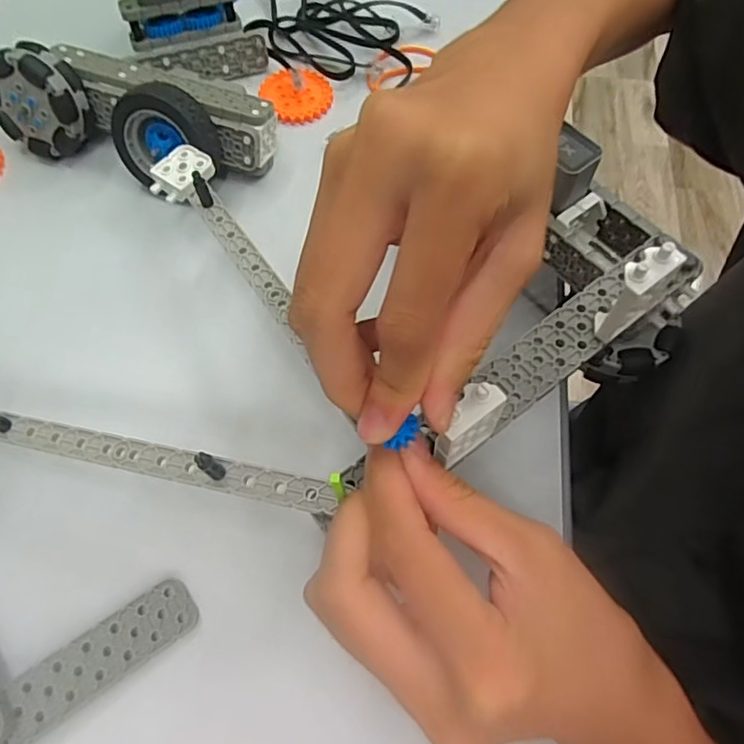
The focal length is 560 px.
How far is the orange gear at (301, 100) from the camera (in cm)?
39.4
